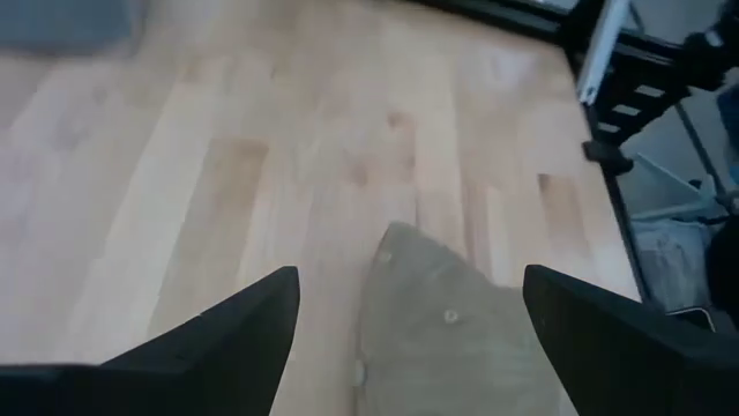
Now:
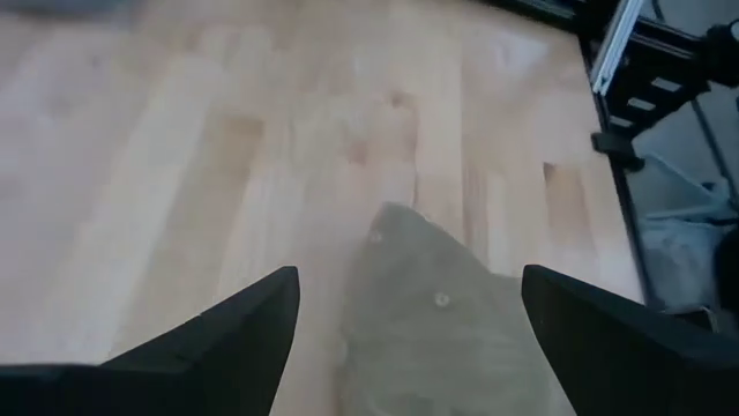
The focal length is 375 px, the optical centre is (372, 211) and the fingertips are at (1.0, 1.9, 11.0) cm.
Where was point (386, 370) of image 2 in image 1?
[402, 387]
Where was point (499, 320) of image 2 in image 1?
[507, 333]
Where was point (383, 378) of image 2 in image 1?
[400, 395]
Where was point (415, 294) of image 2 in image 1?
[424, 311]
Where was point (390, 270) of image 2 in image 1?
[400, 289]
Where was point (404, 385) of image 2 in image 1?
[420, 401]
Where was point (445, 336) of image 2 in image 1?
[455, 352]
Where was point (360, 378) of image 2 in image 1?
[378, 396]
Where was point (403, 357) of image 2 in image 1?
[417, 374]
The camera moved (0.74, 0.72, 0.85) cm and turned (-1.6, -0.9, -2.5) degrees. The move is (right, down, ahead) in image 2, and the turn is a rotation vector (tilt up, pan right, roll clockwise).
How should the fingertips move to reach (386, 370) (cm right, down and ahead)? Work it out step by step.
Match in image 1: (402, 387)
Lens distortion: small
Corrected for the turn = (402, 387) rotated by (1.6, 0.9, 2.5) degrees = (400, 376)
Parallax in x = 400 − 386 = 14 px
Pixels from centre = 400 − 372 = 28 px
Depth = (focal length × move right − pixels from centre × move ahead) / parallax = (375 × 0.74 − 28 × 0.85) / 14 = (277.5 − 23.8) / 14 = 253.7 / 14 = 18.1 cm
Right of the camera = (x − centre x) × depth / focal length = (386 − 372) × 18.1 / 375 = 0.7 cm
Down from the camera = (y − centre y) × depth / focal length = (370 − 211) × 18.1 / 375 = 7.7 cm
From the fingertips = (right, down, depth) − fingertips = (0.7, 7.7, 18.1) − (1.0, 1.9, 11.0) = (-0.3, 5.8, 7.1) cm
Would the fingertips close on that exact spot? no
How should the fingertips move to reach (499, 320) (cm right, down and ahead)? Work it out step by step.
Match in image 1: (507, 333)
Lens distortion: small
Corrected for the turn = (507, 333) rotated by (1.6, 0.9, 2.5) degrees = (507, 328)
Parallax in x = 507 − 499 = 8 px, too small to triangulate
Depth by eye ≈ 20.9 cm
Right of the camera = (x − centre x) × depth / focal length = (499 − 372) × 20.9 / 375 = 7.1 cm
Down from the camera = (y − centre y) × depth / focal length = (320 − 211) × 20.9 / 375 = 6.1 cm
From the fingertips = (right, down, depth) − fingertips = (7.1, 6.1, 20.9) − (1.0, 1.9, 11.0) = (6.1, 4.2, 9.9) cm
Would the fingertips close on that exact spot? no
